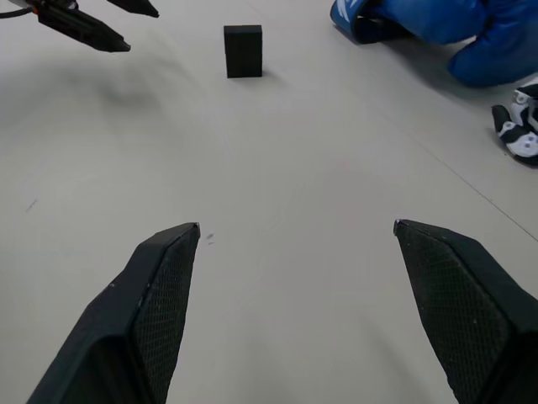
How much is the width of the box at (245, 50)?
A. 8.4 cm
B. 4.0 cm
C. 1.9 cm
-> B
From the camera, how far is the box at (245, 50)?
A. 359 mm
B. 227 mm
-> A
